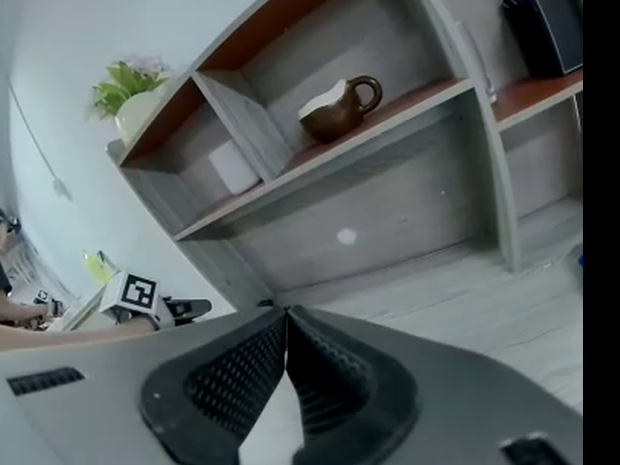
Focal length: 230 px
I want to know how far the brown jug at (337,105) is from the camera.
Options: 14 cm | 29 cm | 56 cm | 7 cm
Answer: 29 cm
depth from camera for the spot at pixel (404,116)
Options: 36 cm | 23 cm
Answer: 23 cm
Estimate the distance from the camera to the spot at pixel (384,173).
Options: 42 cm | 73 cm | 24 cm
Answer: 42 cm
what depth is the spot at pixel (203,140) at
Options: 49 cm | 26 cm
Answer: 49 cm
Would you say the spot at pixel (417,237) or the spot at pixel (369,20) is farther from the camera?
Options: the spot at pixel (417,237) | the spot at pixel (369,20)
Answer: the spot at pixel (417,237)
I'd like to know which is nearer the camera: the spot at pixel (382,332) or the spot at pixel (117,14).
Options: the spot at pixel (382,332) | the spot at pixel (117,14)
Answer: the spot at pixel (382,332)
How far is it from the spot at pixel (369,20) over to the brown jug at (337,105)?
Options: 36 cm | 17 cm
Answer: 17 cm
